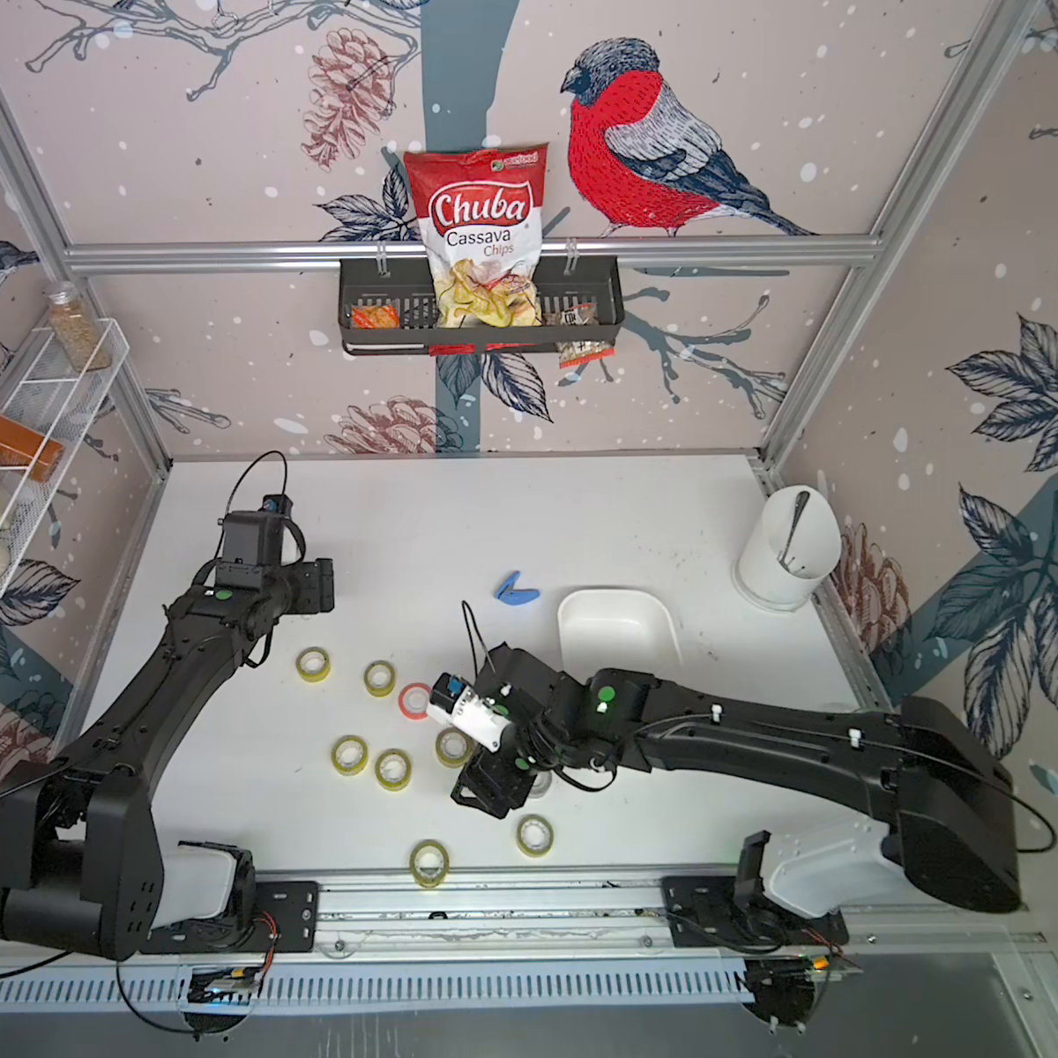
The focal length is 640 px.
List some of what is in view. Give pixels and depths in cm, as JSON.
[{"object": "yellow tape roll front", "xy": [533, 831], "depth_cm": 80.1}, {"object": "Chuba cassava chips bag", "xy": [479, 210], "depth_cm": 81.7}, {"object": "yellow tape roll", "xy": [393, 769], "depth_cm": 85.3}, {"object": "white wire spice rack", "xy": [33, 432], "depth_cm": 74.6}, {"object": "glass grain spice jar", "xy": [79, 339], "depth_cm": 86.6}, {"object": "white utensil holder cup", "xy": [789, 550], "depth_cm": 97.6}]
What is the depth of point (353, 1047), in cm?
67.0
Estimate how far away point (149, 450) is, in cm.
121.3
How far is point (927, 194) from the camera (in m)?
0.866
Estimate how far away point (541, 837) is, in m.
0.799
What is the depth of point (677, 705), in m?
0.540
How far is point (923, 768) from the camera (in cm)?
48.3
